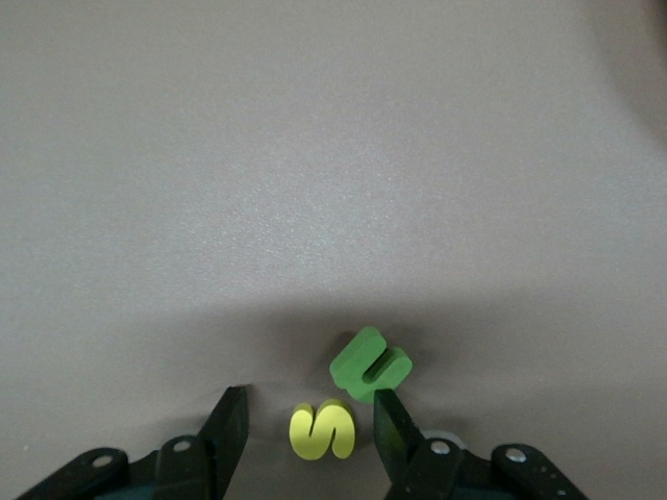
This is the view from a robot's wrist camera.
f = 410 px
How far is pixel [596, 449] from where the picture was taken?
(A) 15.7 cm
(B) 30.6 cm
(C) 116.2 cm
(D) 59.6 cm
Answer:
(A)
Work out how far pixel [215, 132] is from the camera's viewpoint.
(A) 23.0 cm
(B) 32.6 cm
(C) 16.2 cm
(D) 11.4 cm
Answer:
(C)
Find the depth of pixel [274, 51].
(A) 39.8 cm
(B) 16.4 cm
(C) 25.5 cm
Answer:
(B)
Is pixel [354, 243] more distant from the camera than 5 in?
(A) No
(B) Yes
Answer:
(B)
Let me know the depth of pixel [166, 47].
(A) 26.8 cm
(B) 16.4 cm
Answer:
(B)
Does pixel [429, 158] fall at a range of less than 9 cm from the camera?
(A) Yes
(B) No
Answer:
(B)
